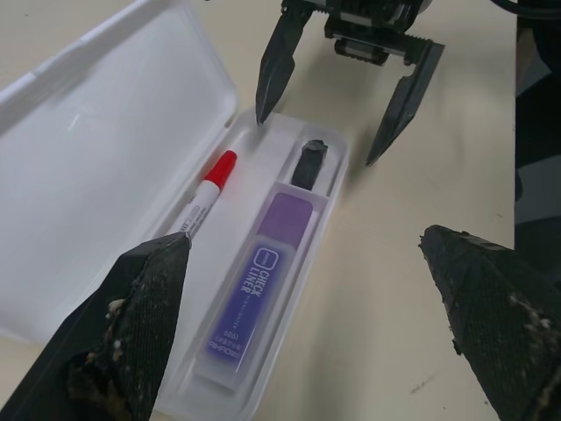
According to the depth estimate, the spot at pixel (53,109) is 15.2 cm from the camera.
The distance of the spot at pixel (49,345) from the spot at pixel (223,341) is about 11.7 cm.
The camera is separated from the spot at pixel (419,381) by 16.5 cm.
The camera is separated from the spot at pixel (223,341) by 16.7 cm.
